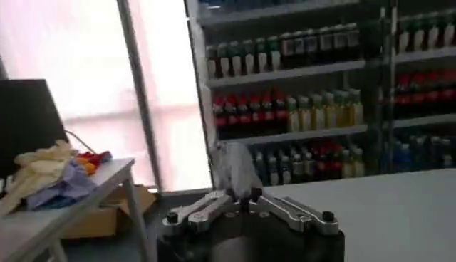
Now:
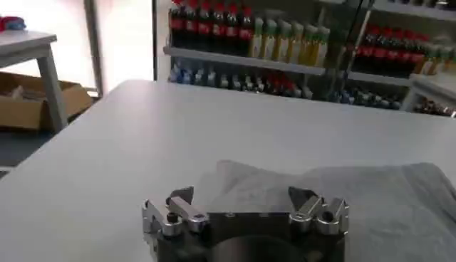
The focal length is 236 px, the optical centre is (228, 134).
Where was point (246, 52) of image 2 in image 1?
[286, 129]
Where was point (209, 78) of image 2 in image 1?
[258, 159]
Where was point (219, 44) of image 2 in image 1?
[260, 128]
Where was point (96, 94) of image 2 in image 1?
[156, 190]
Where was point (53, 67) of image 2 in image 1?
[132, 184]
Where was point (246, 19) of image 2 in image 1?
[280, 102]
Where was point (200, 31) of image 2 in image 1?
[242, 122]
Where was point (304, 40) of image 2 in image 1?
[337, 105]
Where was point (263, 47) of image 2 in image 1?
[301, 121]
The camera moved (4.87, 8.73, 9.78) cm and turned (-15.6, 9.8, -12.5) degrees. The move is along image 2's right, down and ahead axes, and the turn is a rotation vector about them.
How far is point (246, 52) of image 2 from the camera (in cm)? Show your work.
Same point in image 1: (286, 129)
Lens distortion: small
Without the rotation = (286, 129) rotated by (15.6, -9.8, 12.5) degrees = (253, 73)
Disparity in y = 73 - 52 = 21 px
Pixels from centre = 73 - 134 = -61 px
Depth = (focal length · move down - pixels from centre · move ahead) / disparity = (236 · 8.73 - (-61) · 9.78) / 21 = (2060.28 - (-596.58)) / 21 = 2656.86 / 21 = 126.5 cm
